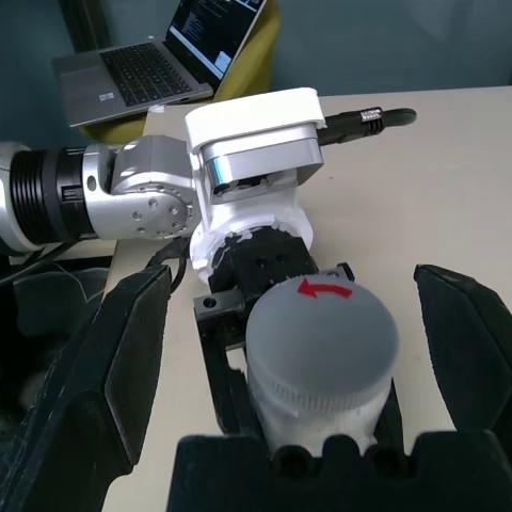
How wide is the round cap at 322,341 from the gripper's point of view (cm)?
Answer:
4.7
